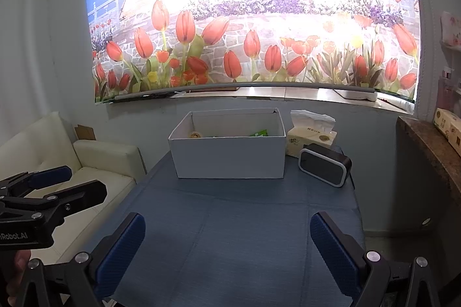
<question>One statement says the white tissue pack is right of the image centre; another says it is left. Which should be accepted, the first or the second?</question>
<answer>the first</answer>
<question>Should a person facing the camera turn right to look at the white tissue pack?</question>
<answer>no</answer>
